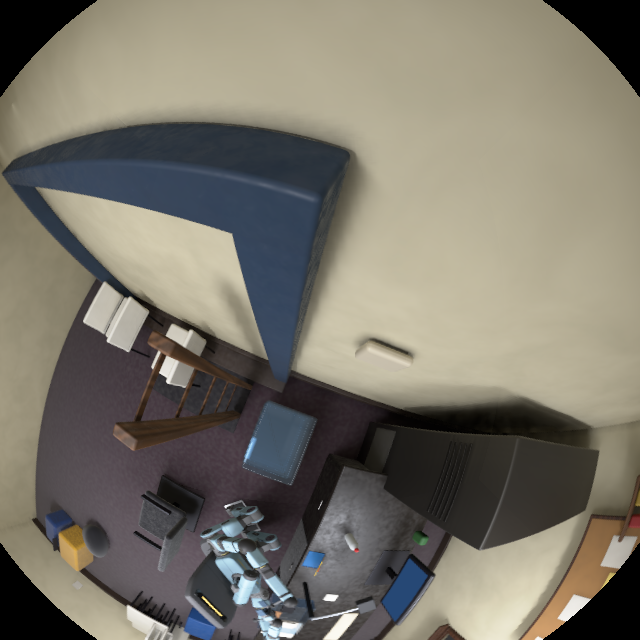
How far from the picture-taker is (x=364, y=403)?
2416 millimetres

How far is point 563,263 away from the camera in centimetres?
24.5

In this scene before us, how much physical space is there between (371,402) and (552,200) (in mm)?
2356

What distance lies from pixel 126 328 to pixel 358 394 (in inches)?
92.68

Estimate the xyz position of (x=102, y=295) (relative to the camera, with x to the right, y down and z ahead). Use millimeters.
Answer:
(-2121, -239, 1585)

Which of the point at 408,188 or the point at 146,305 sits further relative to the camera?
the point at 146,305

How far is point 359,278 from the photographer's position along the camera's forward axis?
55.3 centimetres

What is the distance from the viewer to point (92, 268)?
141.5cm

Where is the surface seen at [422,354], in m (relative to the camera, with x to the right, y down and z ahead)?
(0.387, 0.130, 0.823)

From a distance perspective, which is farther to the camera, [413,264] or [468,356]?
[468,356]

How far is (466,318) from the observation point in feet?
1.707

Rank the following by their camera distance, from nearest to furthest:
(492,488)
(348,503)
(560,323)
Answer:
(560,323)
(492,488)
(348,503)

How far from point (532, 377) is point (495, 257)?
2.279 feet

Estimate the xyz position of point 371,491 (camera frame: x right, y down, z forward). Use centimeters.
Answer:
(38.8, 129.1, 141.1)

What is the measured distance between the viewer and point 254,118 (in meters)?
0.252

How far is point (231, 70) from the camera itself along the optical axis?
175 millimetres

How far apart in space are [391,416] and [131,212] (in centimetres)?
276.7

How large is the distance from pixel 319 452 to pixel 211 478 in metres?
1.198

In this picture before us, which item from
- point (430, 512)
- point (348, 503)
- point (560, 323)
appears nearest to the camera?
point (560, 323)

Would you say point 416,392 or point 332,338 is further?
point 416,392

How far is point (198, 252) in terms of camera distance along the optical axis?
713mm

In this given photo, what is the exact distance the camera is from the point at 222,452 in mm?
2007

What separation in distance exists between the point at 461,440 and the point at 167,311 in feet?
9.131
